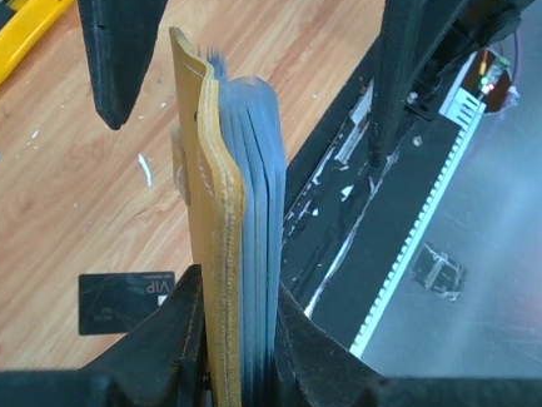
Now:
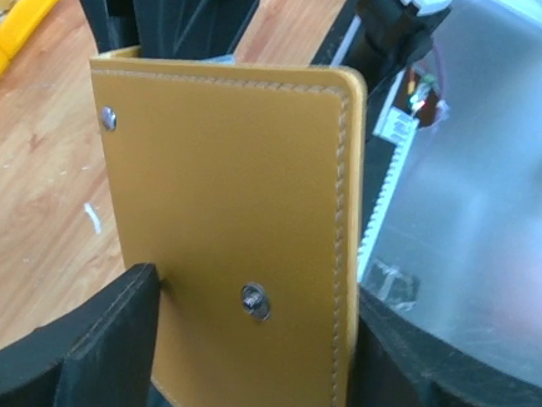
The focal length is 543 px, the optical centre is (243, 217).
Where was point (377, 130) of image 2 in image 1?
[442, 110]
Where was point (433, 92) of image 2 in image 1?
[506, 75]
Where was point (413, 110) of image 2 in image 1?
[482, 93]
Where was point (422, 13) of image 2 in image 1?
out of view
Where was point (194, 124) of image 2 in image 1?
moved
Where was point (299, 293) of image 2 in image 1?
moved
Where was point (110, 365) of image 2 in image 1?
on the gripper
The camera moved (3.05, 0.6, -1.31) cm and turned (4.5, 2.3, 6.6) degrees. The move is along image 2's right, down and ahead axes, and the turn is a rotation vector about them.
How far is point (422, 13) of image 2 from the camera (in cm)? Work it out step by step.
In image 1: out of view, so can't triangulate
Depth by eye ~ 52.6 cm
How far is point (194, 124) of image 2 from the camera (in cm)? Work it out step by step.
In image 1: it moved, so can't triangulate
Depth by eye ~ 11.9 cm
